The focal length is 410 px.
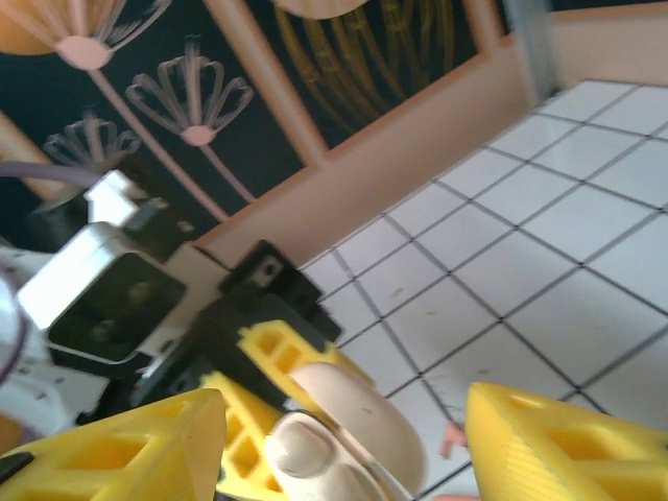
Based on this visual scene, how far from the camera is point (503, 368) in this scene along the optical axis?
0.38 metres

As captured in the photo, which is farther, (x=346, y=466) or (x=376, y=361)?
(x=376, y=361)

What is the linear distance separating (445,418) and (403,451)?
293 millimetres

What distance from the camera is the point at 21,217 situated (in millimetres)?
602

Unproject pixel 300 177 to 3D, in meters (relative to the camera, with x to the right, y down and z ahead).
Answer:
(-0.056, -0.129, 0.693)

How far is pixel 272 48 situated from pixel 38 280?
21.75 inches

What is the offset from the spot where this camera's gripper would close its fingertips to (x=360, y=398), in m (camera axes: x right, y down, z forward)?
(0.006, 0.006, 0.023)

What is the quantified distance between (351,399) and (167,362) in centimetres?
10.2

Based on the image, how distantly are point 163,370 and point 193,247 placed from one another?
56 mm

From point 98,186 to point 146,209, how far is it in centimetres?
3.3

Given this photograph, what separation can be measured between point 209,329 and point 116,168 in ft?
0.27

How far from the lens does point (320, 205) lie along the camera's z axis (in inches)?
28.42

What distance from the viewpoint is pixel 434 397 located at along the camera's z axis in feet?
1.29

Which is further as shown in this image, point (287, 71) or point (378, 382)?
point (287, 71)

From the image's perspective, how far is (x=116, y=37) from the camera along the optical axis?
0.54 m

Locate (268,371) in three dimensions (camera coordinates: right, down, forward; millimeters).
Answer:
(-25, 45, 160)

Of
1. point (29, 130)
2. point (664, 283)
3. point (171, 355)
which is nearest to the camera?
point (171, 355)

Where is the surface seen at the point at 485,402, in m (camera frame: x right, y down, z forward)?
(0.029, 0.029, 0.079)

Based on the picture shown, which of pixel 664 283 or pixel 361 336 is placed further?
pixel 361 336

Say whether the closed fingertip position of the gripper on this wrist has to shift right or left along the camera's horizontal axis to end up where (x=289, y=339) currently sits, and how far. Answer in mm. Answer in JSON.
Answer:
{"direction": "left", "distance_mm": 20}

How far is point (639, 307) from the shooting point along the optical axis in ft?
1.18

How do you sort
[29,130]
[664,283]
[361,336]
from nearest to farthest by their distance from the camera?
[664,283] → [361,336] → [29,130]

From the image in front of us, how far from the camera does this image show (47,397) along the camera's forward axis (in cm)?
36.0

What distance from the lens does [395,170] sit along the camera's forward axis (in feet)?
2.41

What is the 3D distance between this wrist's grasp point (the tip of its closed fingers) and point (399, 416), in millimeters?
29

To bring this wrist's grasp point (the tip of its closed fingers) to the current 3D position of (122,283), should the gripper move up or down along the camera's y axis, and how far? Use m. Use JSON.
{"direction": "up", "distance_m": 0.025}

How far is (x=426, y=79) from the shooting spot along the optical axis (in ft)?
2.25
